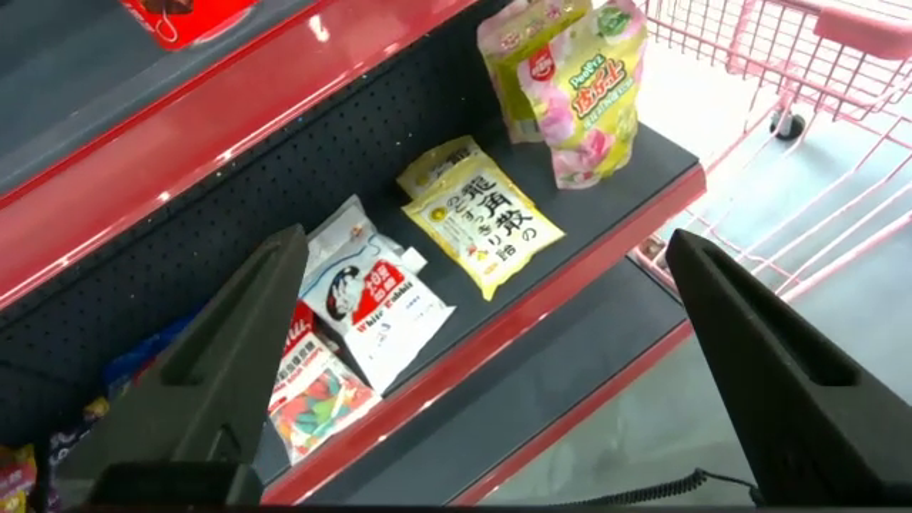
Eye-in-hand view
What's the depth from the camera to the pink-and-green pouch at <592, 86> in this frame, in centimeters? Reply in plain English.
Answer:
The distance between the lens and the pink-and-green pouch at <592, 86> is 54.4 centimeters.
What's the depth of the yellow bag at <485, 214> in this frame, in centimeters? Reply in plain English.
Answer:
The distance between the lens and the yellow bag at <485, 214> is 62.4 centimeters.
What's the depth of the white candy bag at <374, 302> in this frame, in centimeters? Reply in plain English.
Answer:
The distance between the lens and the white candy bag at <374, 302> is 58.8 centimeters.
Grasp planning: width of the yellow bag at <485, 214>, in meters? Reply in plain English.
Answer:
The breadth of the yellow bag at <485, 214> is about 0.130 meters.
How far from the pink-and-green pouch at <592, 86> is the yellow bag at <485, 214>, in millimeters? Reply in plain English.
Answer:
Measured in 3D, the distance from the yellow bag at <485, 214> to the pink-and-green pouch at <592, 86> is 201 millimeters.
